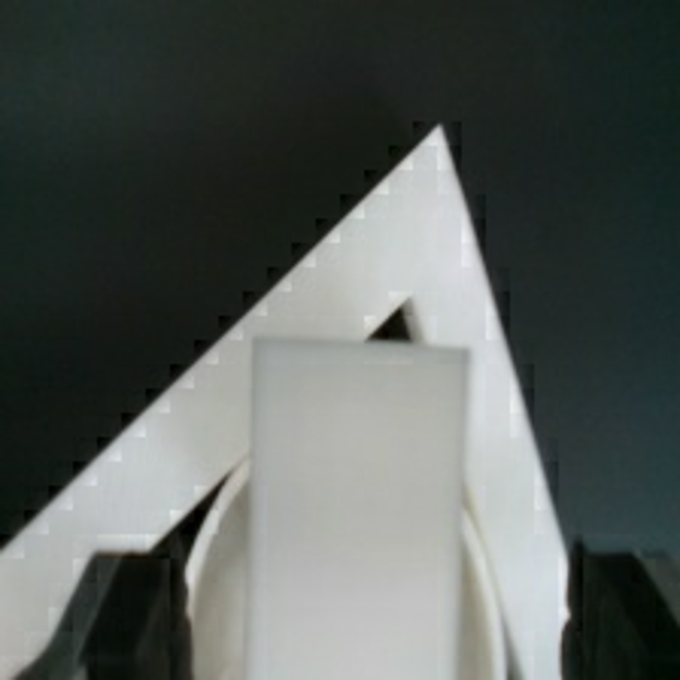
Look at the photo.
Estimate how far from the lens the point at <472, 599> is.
approx. 149 mm
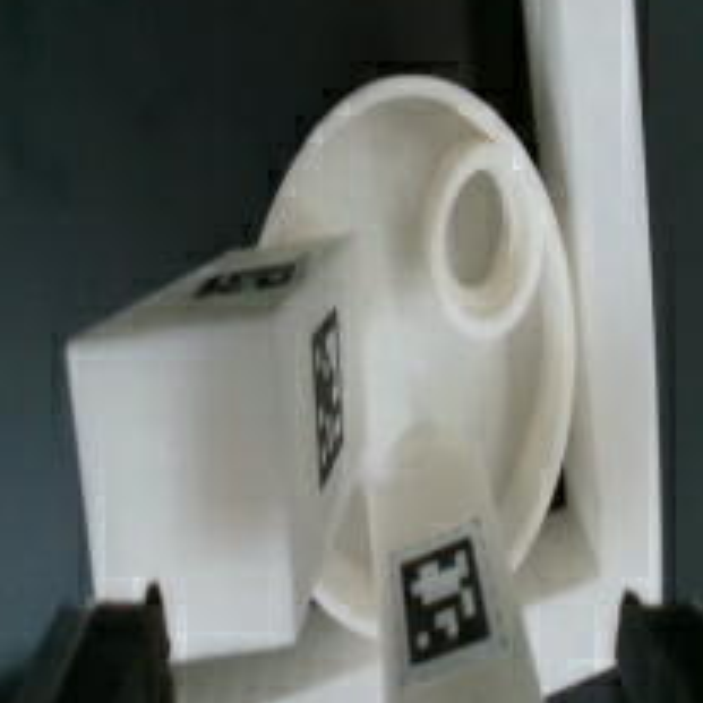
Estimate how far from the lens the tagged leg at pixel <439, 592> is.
approx. 140 mm
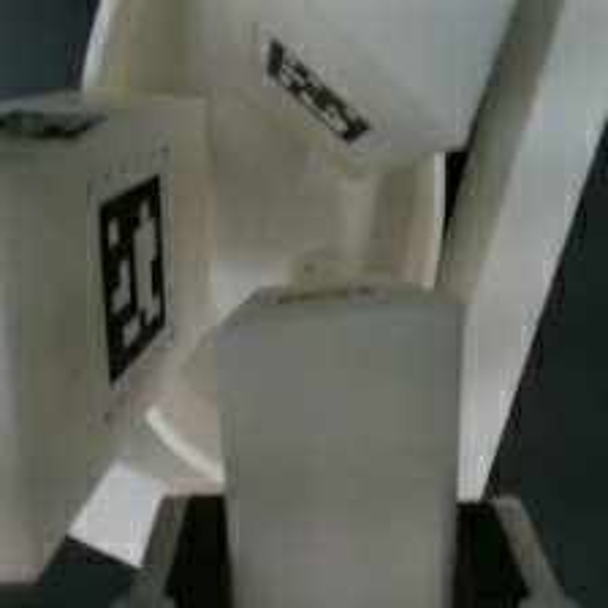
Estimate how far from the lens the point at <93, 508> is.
approx. 134 mm
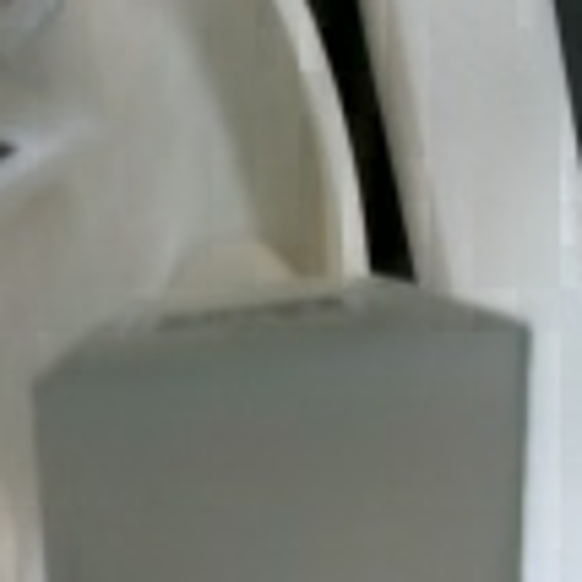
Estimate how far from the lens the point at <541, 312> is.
approx. 129 mm
